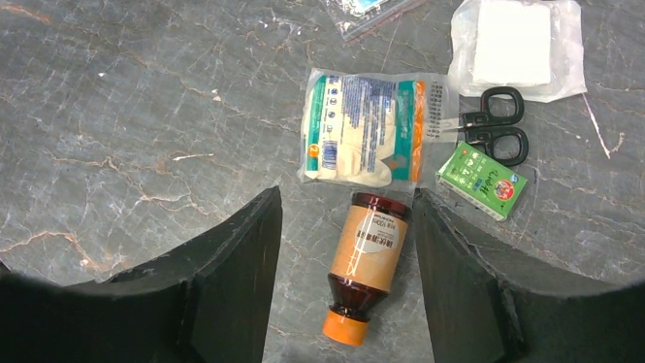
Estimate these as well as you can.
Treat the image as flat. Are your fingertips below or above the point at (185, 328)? Above.
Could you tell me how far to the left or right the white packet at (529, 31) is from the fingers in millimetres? Right by 148 millimeters.
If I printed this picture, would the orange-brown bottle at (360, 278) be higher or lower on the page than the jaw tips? Lower.
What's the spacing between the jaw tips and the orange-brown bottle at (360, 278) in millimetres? 142 millimeters.
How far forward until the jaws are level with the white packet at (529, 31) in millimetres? 211 millimeters.
